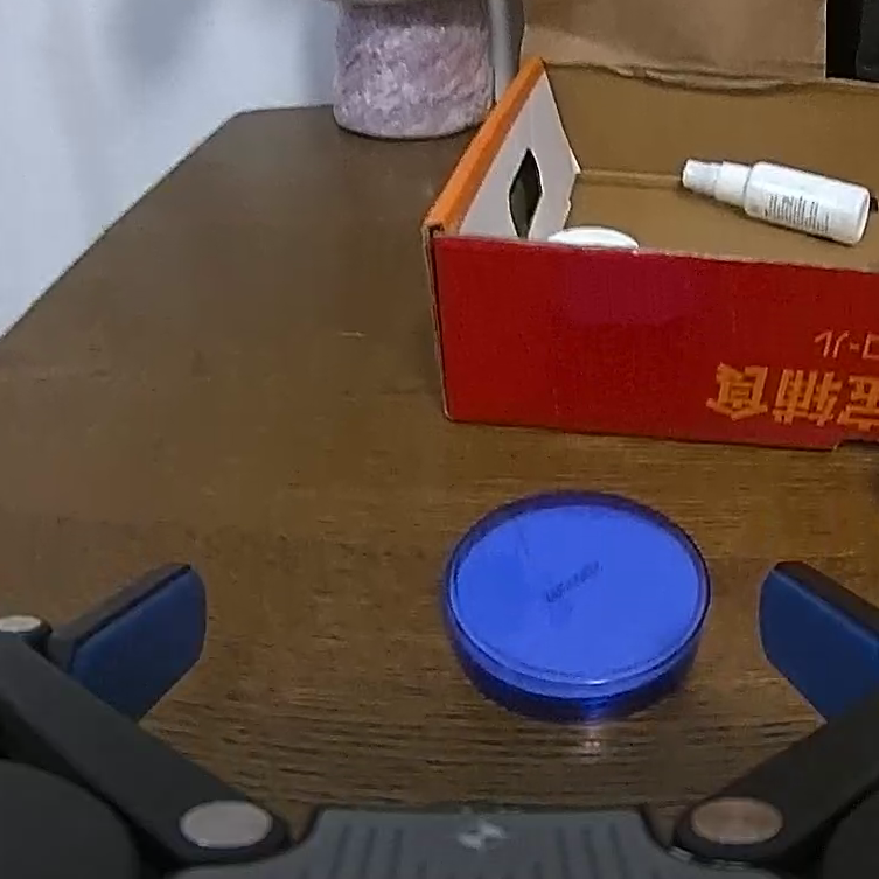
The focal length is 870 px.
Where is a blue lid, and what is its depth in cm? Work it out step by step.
Location: (577, 600)
Opposite edges: (446, 601), (705, 612)
Apparent size = sqrt((705 - 446)^2 + (612 - 601)^2) = 259 px
Actual size: about 6.3 cm
Depth = focal length * actual size / apparent size = 870 * 6.3 / 259 = 21.2 cm
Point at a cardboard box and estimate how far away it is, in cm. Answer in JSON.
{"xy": [752, 332], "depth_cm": 25.0}
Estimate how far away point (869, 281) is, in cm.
23.2
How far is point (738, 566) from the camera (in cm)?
23.3
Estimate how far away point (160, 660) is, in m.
0.12
